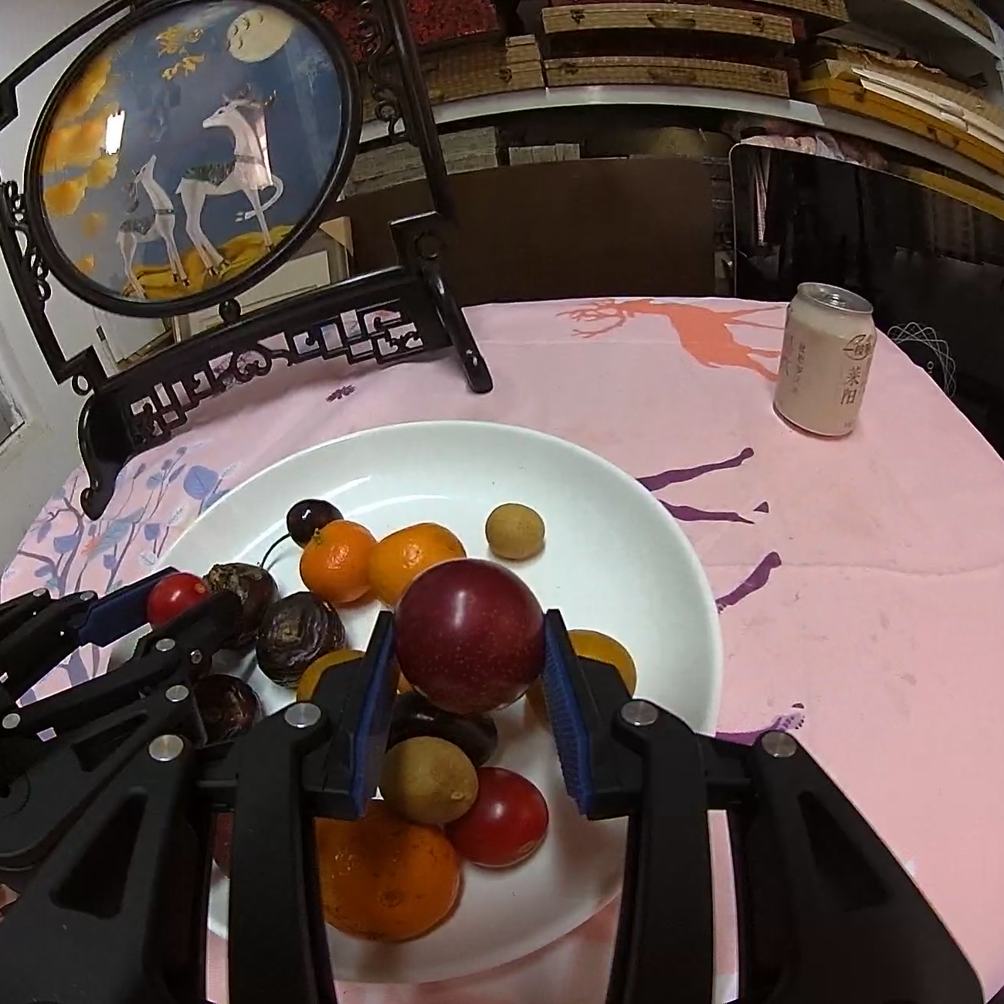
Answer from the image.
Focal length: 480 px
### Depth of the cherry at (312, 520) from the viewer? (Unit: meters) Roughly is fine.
0.22

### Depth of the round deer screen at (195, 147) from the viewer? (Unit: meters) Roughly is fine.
0.24

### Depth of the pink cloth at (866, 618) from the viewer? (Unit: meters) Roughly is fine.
0.15

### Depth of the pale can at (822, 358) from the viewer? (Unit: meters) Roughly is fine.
0.22

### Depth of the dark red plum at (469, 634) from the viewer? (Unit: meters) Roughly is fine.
0.10

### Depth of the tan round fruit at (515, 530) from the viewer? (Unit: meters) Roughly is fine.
0.20

